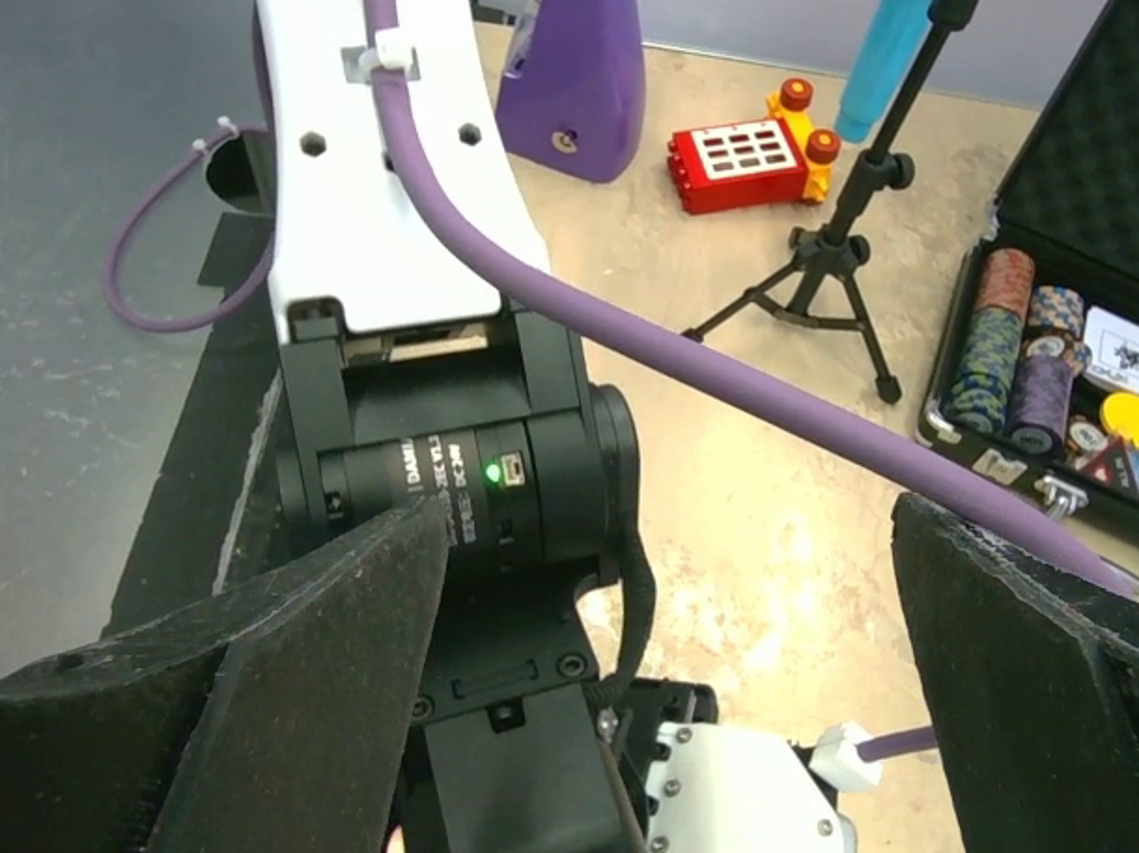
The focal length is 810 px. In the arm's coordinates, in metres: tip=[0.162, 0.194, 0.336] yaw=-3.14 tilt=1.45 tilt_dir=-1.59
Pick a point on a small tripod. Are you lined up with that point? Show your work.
Small tripod: at (831, 254)
Spot straight below the gripper: (544, 843)
Gap right in the picture ≈ 0.148 m
Gap up in the picture ≈ 0.334 m
Picture right, in the arm's axes = (cos(yaw), sin(yaw)) = (cos(-3.14), sin(-3.14)) = (-1.000, -0.002)
Picture up, in the arm's axes = (-sin(yaw), cos(yaw)) = (0.002, -1.000)
Move = gap right × picture right + gap up × picture up = 0.148 × (-1.000, -0.002) + 0.334 × (0.002, -1.000) = (-0.147, -0.334) m
Goal = tip + move = (0.162, 0.194) + (-0.147, -0.334) = (0.015, -0.140) m
Length of the move = √((-0.147)² + (-0.334)²) = 0.365 m
Lined up (within 0.02 m)? 0.365 ≥ 0.02, so no
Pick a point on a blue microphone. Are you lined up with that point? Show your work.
Blue microphone: at (899, 27)
Spot straight below the gripper: (544, 843)
Gap right in the picture ≈ 0.156 m
Gap up in the picture ≈ 0.409 m
Picture right, in the arm's axes = (cos(yaw), sin(yaw)) = (cos(-3.14), sin(-3.14)) = (-1.000, -0.002)
Picture up, in the arm's axes = (-sin(yaw), cos(yaw)) = (0.002, -1.000)
Move = gap right × picture right + gap up × picture up = 0.156 × (-1.000, -0.002) + 0.409 × (0.002, -1.000) = (-0.155, -0.409) m
Goal = tip + move = (0.162, 0.194) + (-0.155, -0.409) = (0.007, -0.215) m
Length of the move = √((-0.155)² + (-0.409)²) = 0.437 m
Lined up (within 0.02 m)? 0.437 ≥ 0.02, so no
